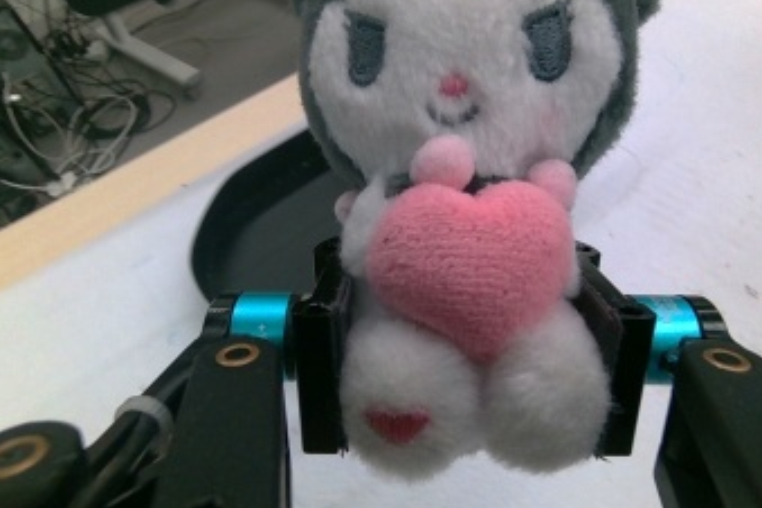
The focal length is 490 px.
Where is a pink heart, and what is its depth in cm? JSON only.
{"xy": [468, 259], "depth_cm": 5.2}
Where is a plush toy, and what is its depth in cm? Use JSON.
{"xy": [468, 75], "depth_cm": 6.1}
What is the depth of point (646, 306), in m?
0.077
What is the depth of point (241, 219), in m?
0.348
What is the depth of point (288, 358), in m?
0.079
